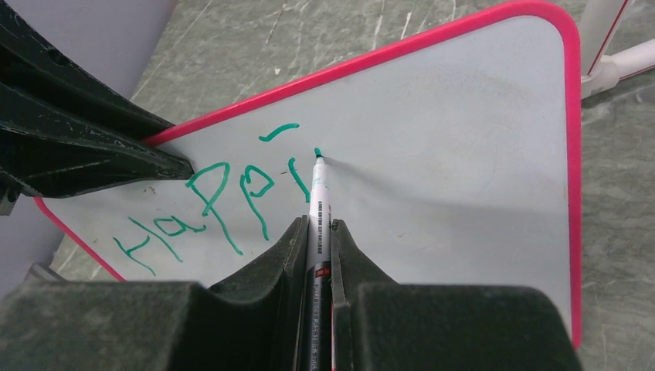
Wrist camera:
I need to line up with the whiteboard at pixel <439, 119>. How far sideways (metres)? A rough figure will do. 0.06 right
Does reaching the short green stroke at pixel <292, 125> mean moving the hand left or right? left
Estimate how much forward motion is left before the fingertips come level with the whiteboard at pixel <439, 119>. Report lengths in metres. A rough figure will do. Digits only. 0.05
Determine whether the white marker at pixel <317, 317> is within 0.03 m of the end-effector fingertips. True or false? False.
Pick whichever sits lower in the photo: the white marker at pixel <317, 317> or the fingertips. The white marker at pixel <317, 317>.
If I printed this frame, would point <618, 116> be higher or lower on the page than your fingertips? Higher.
